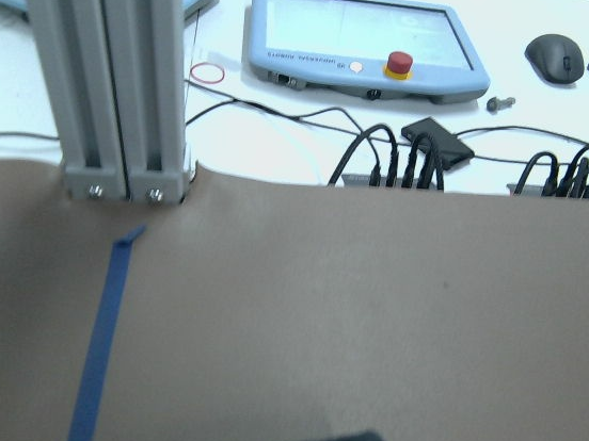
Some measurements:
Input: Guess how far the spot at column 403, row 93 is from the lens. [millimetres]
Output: about 597 millimetres
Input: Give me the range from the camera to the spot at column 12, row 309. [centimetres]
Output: about 24 centimetres
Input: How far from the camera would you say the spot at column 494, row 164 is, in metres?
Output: about 0.54 metres
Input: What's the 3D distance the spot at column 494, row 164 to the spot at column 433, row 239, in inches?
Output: about 11 inches
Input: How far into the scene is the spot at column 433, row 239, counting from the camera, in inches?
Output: about 12 inches
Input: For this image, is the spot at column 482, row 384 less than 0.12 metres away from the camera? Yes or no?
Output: no
